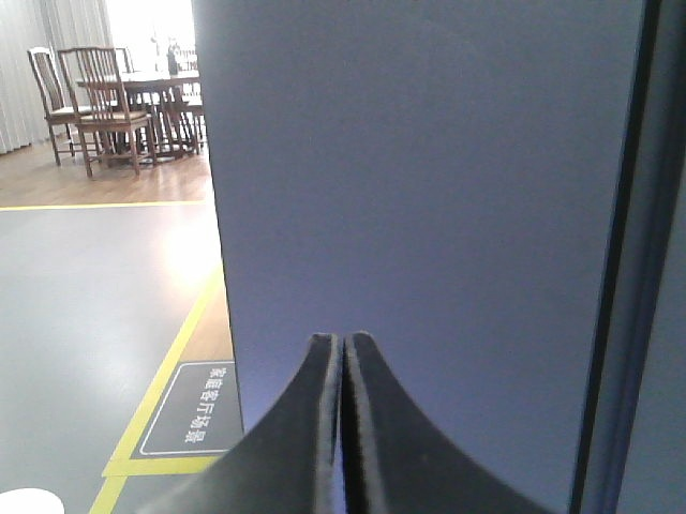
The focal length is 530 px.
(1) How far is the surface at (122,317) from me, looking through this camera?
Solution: 85.6in
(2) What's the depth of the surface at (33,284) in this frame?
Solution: 100.0in
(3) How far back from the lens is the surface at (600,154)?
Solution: 19.5in
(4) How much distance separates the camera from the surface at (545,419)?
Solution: 23.8in
